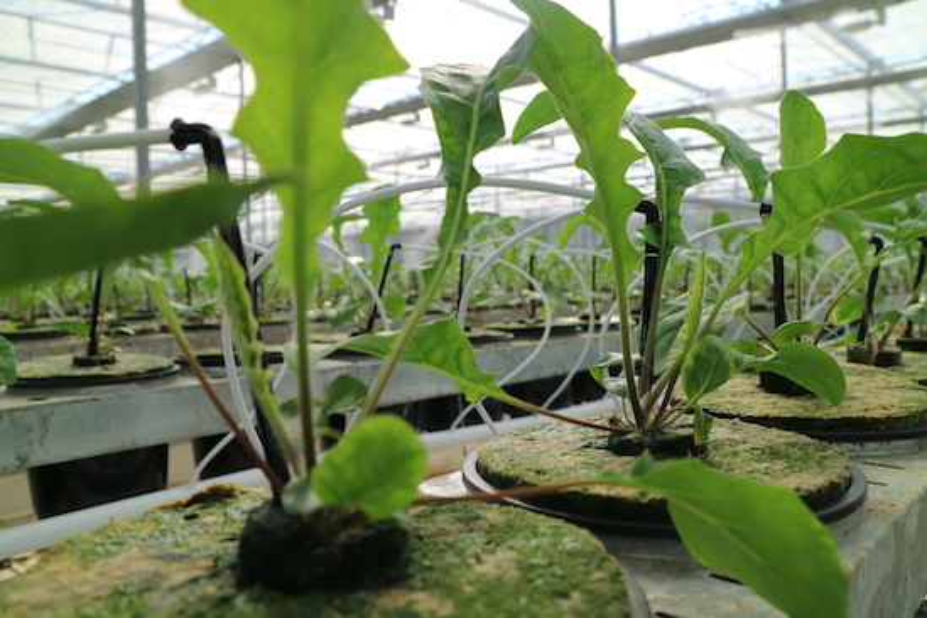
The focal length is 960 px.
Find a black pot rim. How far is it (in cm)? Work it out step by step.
Pixel: (650, 525)
Endpoints: (465, 485), (860, 505)
Size in pixels = sqrt((860 - 465)^2 + (505 - 485)^2) = 396 px
Physical size ≈ 19.0 cm
Depth = focal length * physical size / size in pixels = 960 * 19.0 / 396 = 46.1 cm
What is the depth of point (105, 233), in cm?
25.3
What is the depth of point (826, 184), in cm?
48.1
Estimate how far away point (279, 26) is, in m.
0.320
